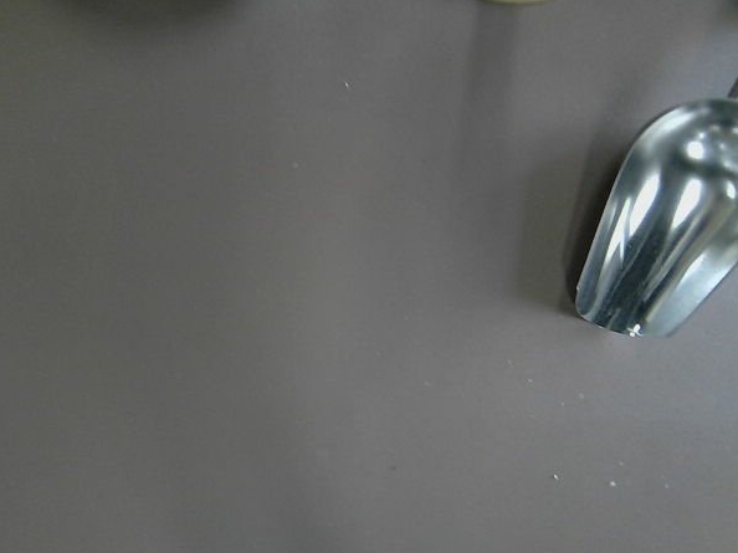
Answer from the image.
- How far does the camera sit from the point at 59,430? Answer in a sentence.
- It's about 34.0 centimetres away.
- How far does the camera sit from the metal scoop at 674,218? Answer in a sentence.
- It's about 32.6 centimetres away.
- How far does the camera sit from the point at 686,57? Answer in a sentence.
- It's about 35.6 centimetres away.
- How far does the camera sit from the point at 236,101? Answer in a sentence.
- It's about 33.4 centimetres away.
